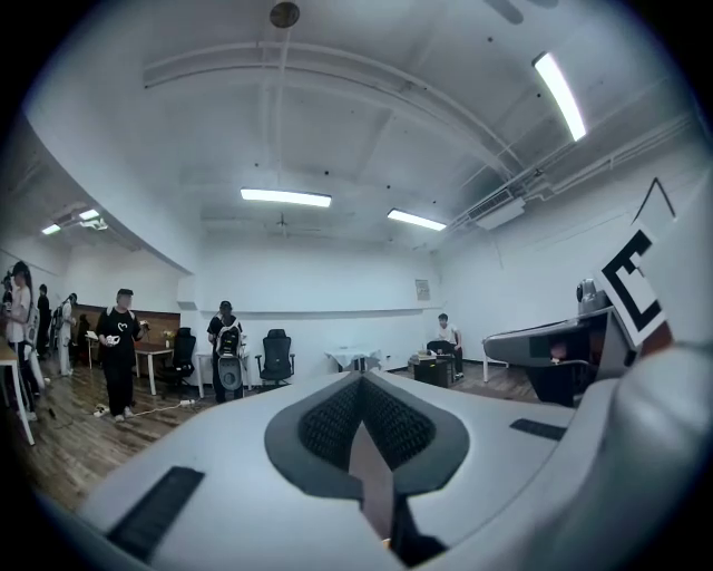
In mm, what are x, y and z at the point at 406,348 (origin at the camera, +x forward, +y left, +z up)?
(3948, -1147, -1520)

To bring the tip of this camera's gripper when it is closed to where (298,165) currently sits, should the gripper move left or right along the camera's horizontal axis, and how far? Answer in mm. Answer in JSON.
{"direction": "left", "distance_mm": 960}

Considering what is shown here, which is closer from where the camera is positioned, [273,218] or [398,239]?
[273,218]

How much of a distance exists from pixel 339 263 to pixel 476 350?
3.890m

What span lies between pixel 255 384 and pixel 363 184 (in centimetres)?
422.2

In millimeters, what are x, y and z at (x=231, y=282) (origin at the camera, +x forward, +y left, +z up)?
(2908, 2568, 85)

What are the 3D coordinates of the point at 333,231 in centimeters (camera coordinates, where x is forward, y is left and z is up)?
(361.8, 57.3, 123.4)

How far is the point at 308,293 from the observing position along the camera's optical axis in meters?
3.416

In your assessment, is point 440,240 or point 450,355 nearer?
point 450,355

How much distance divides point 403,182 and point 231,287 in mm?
3843

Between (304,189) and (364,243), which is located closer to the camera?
(304,189)

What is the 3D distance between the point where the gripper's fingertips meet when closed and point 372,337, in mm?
3790

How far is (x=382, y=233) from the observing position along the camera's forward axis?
405.7 cm

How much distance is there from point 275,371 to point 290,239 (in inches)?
105.72

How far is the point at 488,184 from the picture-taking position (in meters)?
2.554

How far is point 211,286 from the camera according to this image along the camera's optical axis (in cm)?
274.1

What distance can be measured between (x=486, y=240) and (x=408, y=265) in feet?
6.715

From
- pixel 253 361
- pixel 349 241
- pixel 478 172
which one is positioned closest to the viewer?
pixel 478 172

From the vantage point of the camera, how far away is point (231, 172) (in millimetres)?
1995

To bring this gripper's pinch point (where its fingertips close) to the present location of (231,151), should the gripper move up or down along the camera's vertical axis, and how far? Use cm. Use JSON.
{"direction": "up", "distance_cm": 201.2}

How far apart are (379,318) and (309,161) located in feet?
11.123

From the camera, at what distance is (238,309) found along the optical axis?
9.433ft

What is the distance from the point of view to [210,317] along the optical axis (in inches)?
104.04

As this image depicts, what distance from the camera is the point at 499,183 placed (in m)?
2.465

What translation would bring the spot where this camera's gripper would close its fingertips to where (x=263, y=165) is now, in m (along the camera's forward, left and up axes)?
(1.932, 1.470, 1.905)

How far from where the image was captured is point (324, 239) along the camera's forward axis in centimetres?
376.9

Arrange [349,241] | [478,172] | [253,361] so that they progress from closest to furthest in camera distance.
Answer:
[478,172] → [253,361] → [349,241]
